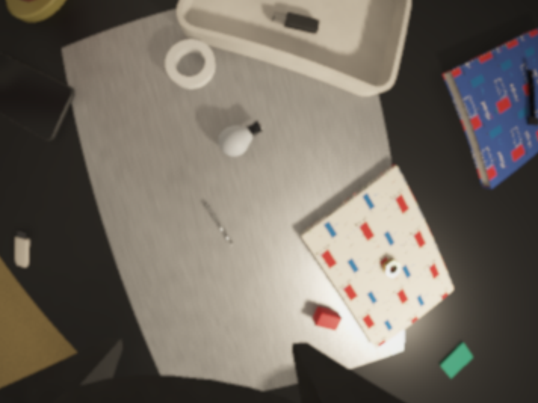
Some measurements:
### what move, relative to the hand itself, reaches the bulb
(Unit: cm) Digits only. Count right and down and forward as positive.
(1.7, -8.8, 21.5)

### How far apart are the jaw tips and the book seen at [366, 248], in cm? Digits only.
29.3

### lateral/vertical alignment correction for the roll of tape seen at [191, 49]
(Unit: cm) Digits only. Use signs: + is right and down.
(-3.1, -18.4)

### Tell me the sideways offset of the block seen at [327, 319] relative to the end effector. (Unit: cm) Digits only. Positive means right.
12.6

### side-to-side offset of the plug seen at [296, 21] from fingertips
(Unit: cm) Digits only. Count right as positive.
8.1

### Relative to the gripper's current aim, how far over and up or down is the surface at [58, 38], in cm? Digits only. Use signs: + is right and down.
(-19.5, -22.0)

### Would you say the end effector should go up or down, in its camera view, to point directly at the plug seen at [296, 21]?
up

